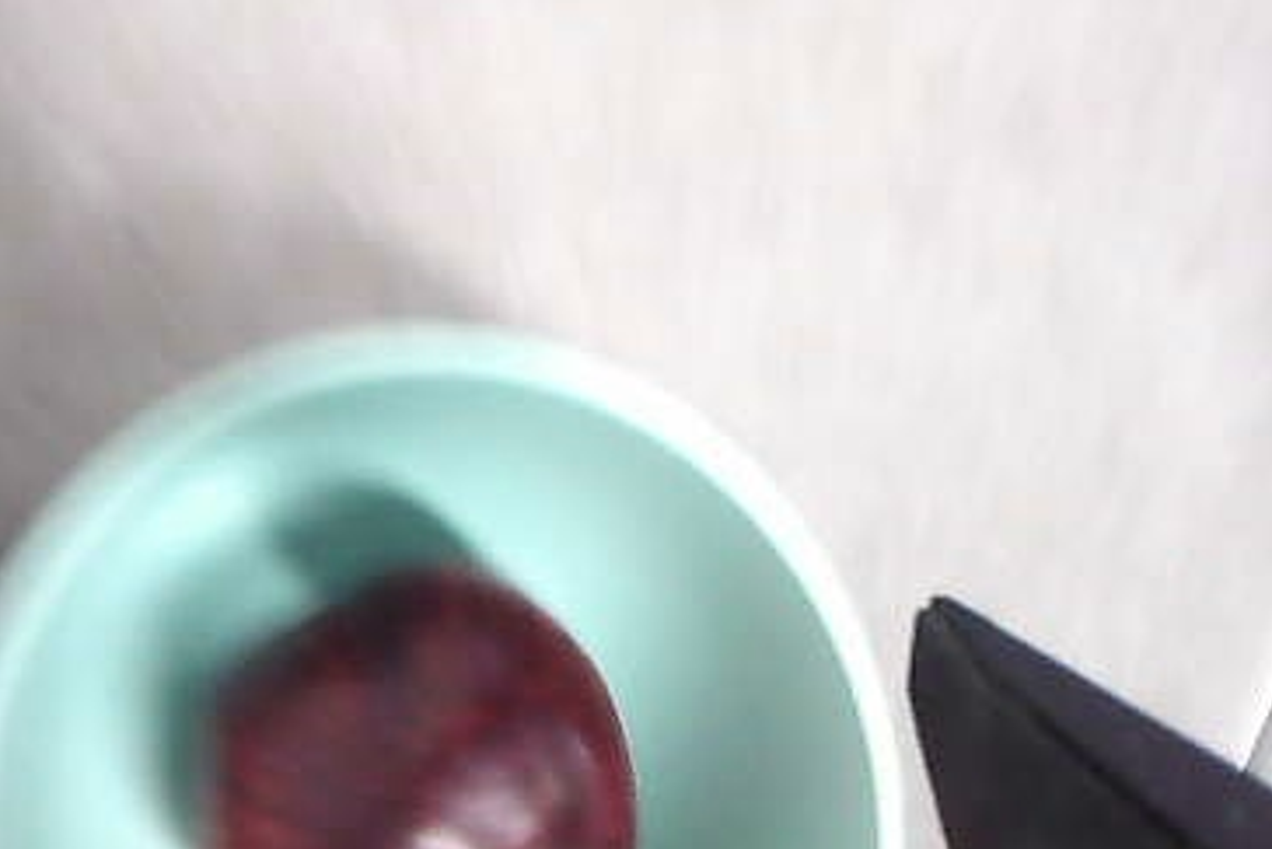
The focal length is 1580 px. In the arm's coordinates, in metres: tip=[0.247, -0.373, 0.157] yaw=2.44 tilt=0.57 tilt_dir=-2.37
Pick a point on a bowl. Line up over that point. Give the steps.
Bowl: pixel (302, 469)
Going straight down, the gripper lands at: (381, 634)
Gap right in the picture ≈ -0.011 m
Gap up in the picture ≈ 0.024 m
Picture right, in the arm's axes = (cos(yaw), sin(yaw)) = (cos(2.44), sin(2.44)) = (-0.764, 0.645)
Picture up, in the arm's axes = (-sin(yaw), cos(yaw)) = (-0.645, -0.764)
Move = gap right × picture right + gap up × picture up = -0.011 × (-0.764, 0.645) + 0.024 × (-0.645, -0.764) = (-0.007, -0.025) m
Goal = tip + move = (0.247, -0.373) + (-0.007, -0.025) = (0.240, -0.398) m
Length of the move = √((-0.007)² + (-0.025)²) = 0.026 m
Already lined up (within 0.02 m)? 0.026 ≥ 0.02, so no
